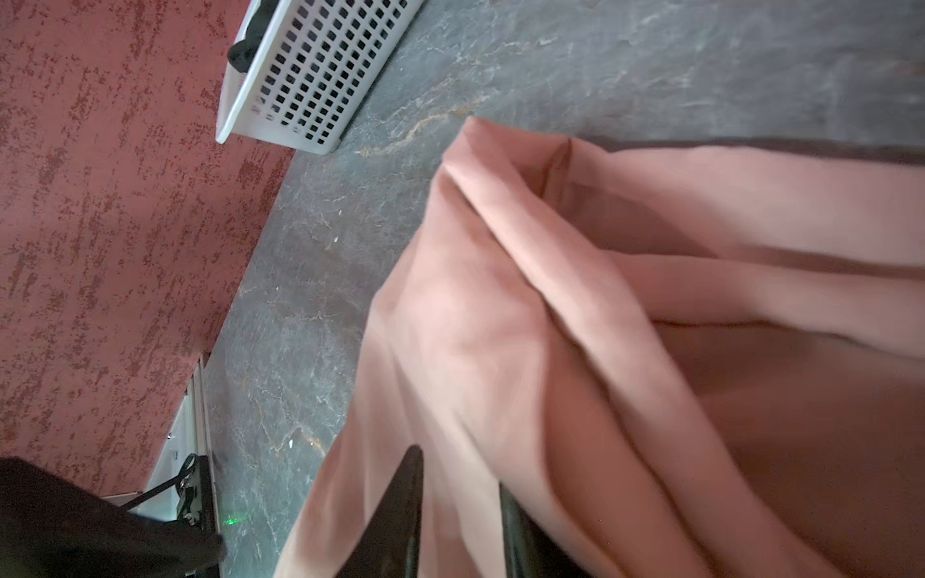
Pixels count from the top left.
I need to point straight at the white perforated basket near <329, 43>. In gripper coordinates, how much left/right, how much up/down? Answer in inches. 4.5 in left and 5.4 in up
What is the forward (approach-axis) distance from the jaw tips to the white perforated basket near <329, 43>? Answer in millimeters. 301 mm
